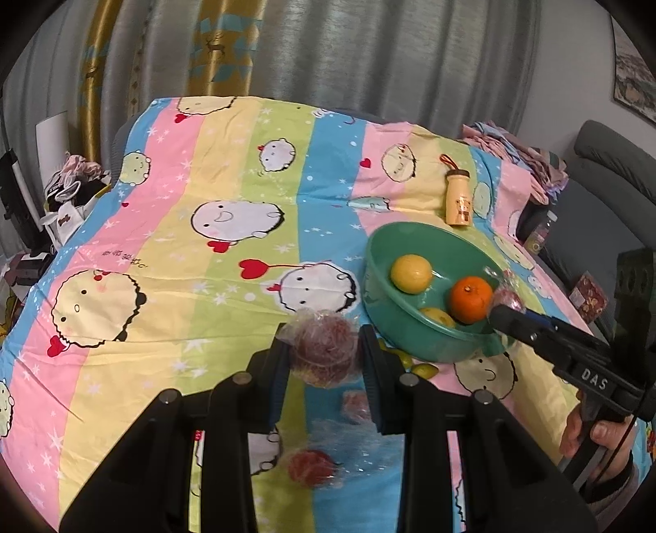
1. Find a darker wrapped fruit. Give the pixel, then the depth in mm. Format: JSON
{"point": [324, 353], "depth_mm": 96}
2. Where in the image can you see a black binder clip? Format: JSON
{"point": null}
